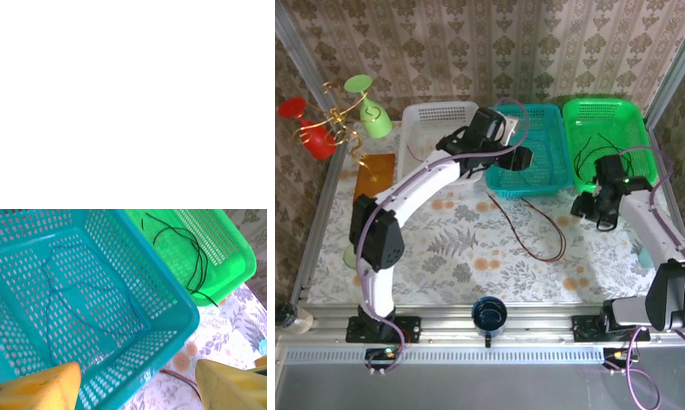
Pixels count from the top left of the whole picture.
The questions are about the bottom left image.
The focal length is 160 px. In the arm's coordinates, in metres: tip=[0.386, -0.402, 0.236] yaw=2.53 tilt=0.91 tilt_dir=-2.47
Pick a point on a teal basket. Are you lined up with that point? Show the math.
Teal basket: at (183, 322)
Going straight down, the gripper lands at: (98, 376)
Offset right in the picture ≈ 0.123 m
Offset up in the picture ≈ 0.079 m
Picture right, in the arm's axes = (cos(yaw), sin(yaw)) = (cos(2.53), sin(2.53)) = (-0.819, 0.574)
Picture up, in the arm's axes = (-sin(yaw), cos(yaw)) = (-0.574, -0.819)
Move = offset right × picture right + offset up × picture up = 0.123 × (-0.819, 0.574) + 0.079 × (-0.574, -0.819) = (-0.146, 0.006) m
Target = tip + move = (0.386, -0.402) + (-0.146, 0.006) = (0.240, -0.396) m
Distance to move = √((-0.146)² + 0.006²) = 0.146 m
Lined up (within 0.02 m)? 0.146 ≥ 0.02, so no
